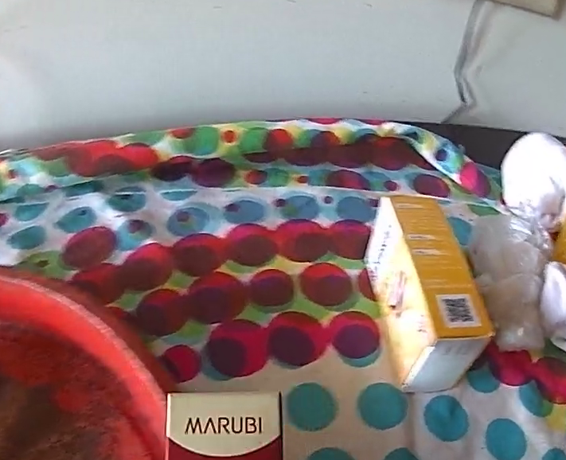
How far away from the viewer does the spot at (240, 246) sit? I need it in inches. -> 11.3
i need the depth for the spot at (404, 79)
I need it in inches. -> 14.9
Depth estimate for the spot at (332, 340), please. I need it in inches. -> 9.7
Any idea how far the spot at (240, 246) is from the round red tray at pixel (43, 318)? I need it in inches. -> 4.7
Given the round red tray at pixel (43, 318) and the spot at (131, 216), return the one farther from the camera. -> spot at (131, 216)
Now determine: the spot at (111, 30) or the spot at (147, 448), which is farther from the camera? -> spot at (111, 30)
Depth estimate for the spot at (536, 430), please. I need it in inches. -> 8.4
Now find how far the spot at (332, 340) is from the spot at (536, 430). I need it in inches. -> 4.8
